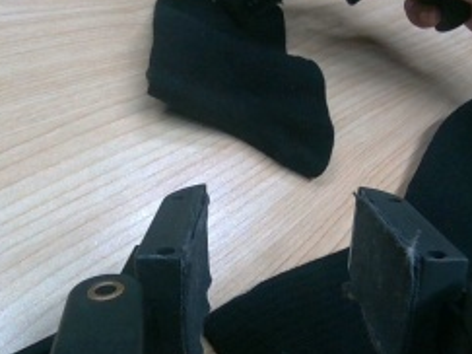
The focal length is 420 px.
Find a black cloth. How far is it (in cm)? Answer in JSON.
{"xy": [226, 78], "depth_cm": 22.0}
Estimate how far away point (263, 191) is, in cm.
18.8
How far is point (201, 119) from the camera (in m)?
0.20
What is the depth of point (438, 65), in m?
0.32
